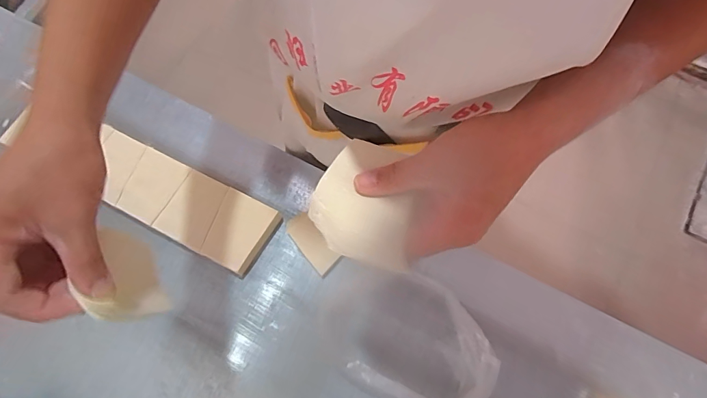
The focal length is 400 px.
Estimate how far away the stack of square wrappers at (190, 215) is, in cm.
60.6
